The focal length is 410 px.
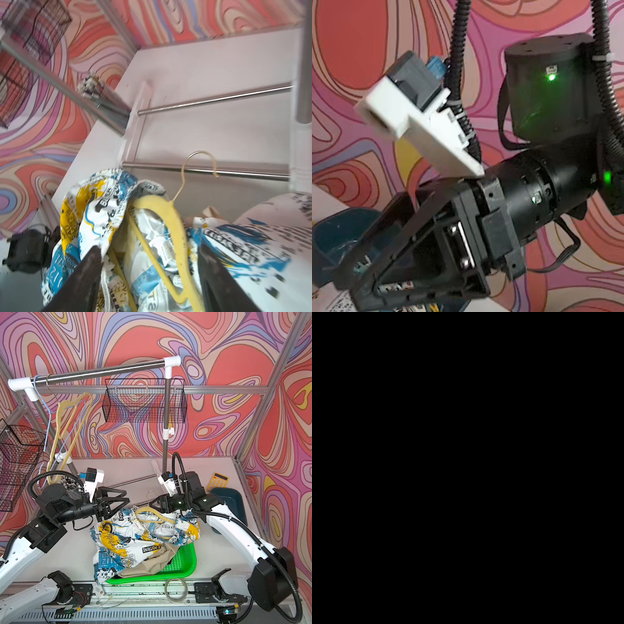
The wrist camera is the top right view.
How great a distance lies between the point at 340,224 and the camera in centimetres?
66.5

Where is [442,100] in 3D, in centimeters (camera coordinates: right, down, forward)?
(-1.6, -3.2, 27.8)

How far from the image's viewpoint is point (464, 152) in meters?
0.289

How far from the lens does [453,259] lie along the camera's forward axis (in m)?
0.251

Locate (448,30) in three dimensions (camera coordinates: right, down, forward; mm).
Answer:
(-32, -196, 732)

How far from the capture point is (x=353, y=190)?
2.855 feet

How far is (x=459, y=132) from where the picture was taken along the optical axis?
28.8cm

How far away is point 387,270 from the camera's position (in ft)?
0.810

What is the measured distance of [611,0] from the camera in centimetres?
64.2

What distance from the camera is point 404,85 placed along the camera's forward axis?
26.8 centimetres

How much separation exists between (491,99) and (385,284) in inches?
20.07

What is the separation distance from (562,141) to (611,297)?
533mm

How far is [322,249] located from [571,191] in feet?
1.483

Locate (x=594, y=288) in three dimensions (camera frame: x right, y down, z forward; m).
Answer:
(0.236, 0.232, 0.747)

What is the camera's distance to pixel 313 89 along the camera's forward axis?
2.774 feet

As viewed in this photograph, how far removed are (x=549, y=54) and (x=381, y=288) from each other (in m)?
0.184

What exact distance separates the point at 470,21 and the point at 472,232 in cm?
52.3
